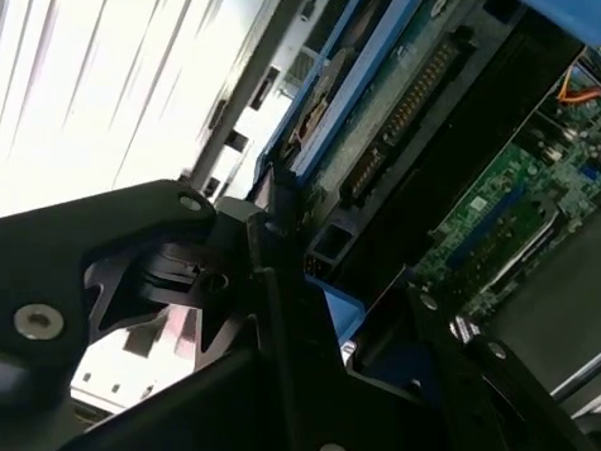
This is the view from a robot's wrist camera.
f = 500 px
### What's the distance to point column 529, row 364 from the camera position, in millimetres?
Approx. 451 mm.

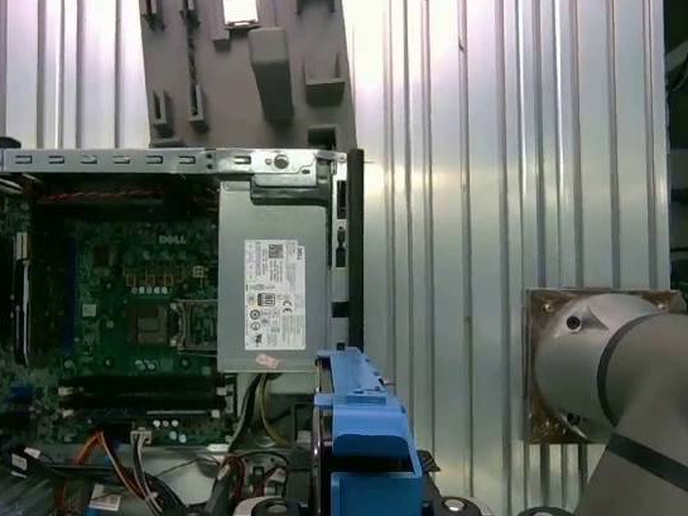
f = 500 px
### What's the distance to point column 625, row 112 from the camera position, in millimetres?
Approx. 547 mm.

